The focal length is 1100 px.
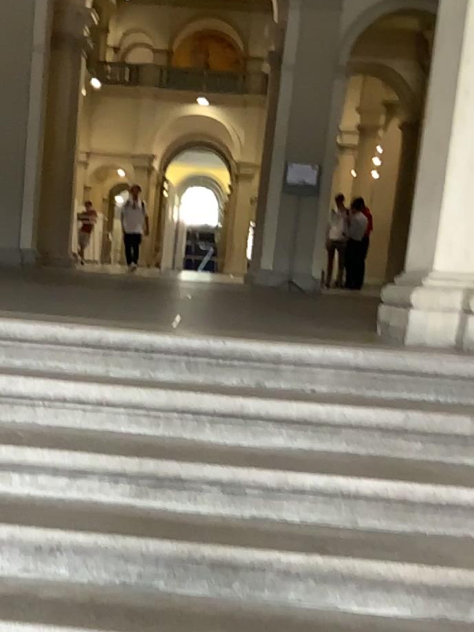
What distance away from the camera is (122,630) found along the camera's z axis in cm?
253

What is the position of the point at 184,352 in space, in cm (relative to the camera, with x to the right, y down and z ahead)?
(-17, 12, 354)

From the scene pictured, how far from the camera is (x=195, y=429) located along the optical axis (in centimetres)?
323

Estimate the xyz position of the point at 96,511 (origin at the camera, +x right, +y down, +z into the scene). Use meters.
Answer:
(-0.37, 0.52, 2.87)

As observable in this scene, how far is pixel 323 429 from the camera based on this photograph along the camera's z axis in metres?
3.28

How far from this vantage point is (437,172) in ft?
14.2

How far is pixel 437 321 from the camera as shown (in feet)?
13.5

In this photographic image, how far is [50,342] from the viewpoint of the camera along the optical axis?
3.45 meters

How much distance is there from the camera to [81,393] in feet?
10.8

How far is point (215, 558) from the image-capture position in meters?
2.79

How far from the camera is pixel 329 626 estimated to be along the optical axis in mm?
2638
